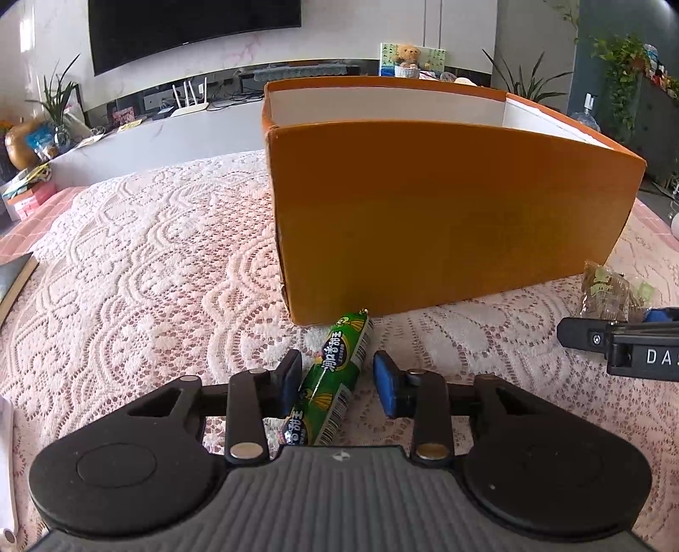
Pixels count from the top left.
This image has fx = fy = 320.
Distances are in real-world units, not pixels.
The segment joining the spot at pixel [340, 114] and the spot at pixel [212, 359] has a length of 259 mm.
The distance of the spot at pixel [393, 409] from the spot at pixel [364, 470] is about 42 mm.
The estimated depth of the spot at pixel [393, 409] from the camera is 97 mm.
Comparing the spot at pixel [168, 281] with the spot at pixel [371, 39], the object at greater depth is the spot at pixel [371, 39].
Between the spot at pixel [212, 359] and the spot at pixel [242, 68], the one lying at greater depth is the spot at pixel [242, 68].
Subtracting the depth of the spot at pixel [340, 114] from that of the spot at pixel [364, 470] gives -233 mm.
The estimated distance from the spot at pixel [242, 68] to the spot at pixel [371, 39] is 712 mm.
